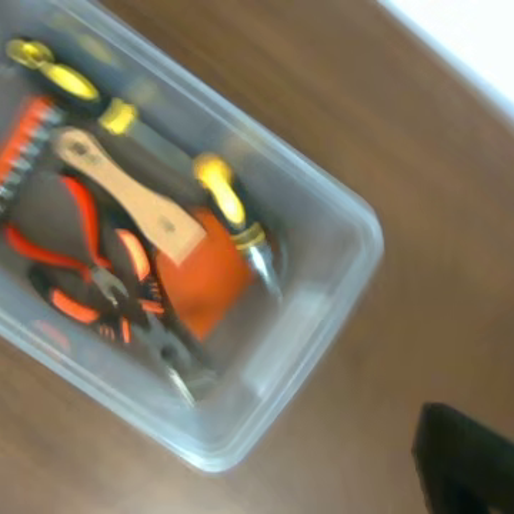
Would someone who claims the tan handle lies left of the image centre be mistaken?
No.
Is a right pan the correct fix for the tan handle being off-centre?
No.
